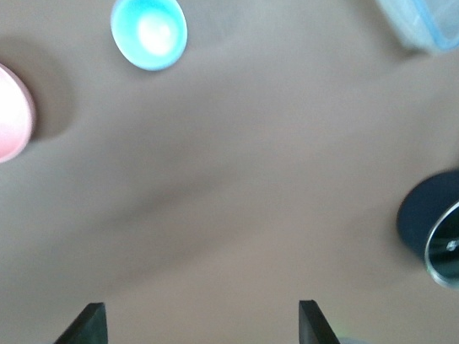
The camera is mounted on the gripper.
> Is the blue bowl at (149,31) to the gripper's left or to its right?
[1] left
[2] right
1
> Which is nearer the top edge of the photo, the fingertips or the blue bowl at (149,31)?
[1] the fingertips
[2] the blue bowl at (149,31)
2
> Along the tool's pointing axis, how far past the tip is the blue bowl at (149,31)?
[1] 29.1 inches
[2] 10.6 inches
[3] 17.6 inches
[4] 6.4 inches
2
